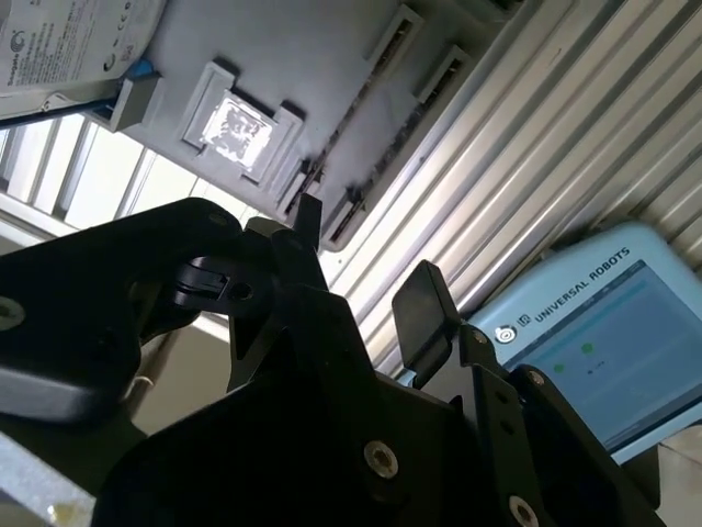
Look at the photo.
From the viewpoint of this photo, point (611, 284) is 12.3 inches away.
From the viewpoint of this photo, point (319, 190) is 11.8 inches away.
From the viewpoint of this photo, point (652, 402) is 14.6 inches away.
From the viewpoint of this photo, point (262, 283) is 4.2 inches away.
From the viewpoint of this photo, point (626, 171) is 12.0 inches away.
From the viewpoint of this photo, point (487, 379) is 3.7 inches away.
